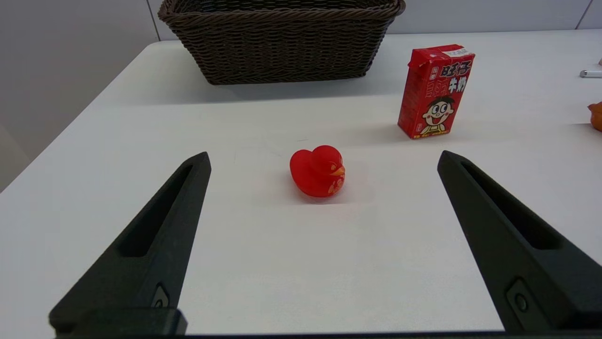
What's the actual width across the red toy duck at x=318, y=171? No need to be exact. Answer in a sentence.
The red toy duck at x=318, y=171 is approximately 44 millimetres in width.
Tell me the distance from the viewpoint to the red toy duck at x=318, y=171. No need to be exact. Answer in a sentence.
In camera coordinates, the red toy duck at x=318, y=171 has a depth of 242 millimetres.
